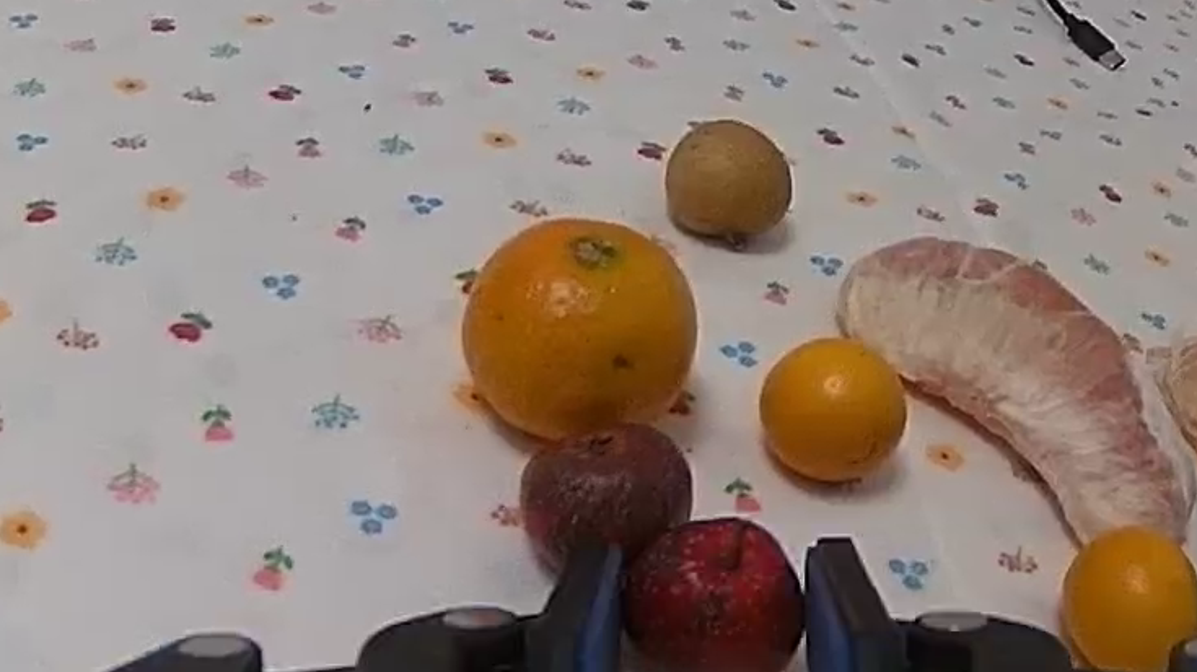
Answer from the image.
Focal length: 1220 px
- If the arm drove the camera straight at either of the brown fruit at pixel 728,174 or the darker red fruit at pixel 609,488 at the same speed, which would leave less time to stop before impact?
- The darker red fruit
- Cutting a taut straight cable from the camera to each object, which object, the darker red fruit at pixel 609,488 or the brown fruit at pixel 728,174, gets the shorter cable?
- The darker red fruit
